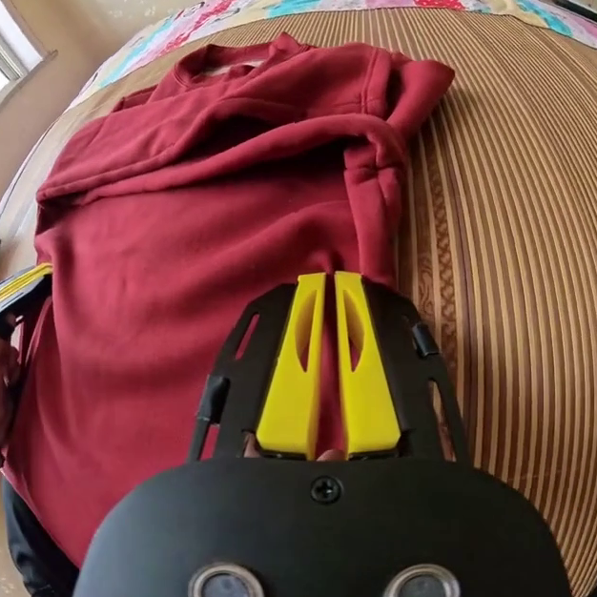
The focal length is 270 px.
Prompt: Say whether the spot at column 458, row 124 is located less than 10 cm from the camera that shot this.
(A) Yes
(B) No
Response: B

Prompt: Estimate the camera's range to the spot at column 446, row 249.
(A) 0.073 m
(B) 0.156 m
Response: B

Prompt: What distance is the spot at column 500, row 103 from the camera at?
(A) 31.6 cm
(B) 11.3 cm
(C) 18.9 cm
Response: C

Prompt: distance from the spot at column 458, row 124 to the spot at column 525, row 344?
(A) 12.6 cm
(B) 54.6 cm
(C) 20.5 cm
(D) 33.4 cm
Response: C

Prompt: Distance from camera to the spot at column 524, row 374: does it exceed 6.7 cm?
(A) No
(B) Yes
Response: B

